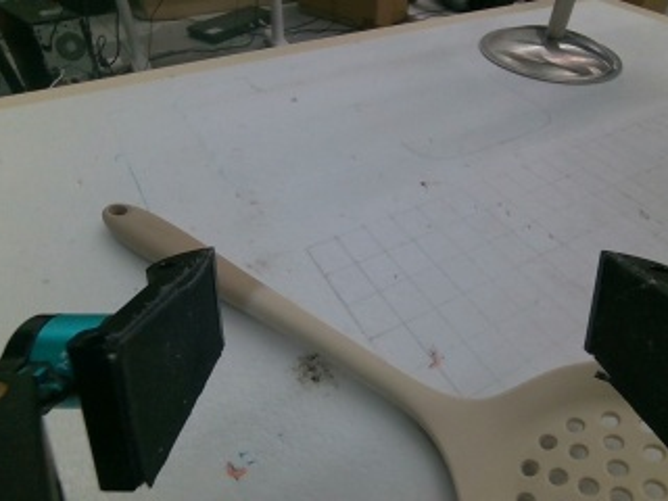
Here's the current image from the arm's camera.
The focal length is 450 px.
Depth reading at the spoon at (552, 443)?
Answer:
about 6.9 inches
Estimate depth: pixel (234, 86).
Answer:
about 16.3 inches
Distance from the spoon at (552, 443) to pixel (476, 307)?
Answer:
about 3.0 inches
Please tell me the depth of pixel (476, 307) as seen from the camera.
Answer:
about 9.1 inches
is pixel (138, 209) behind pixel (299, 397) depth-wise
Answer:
yes
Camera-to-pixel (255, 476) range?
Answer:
about 6.9 inches
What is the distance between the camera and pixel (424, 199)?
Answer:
about 11.7 inches
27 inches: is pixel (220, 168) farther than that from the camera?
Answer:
no
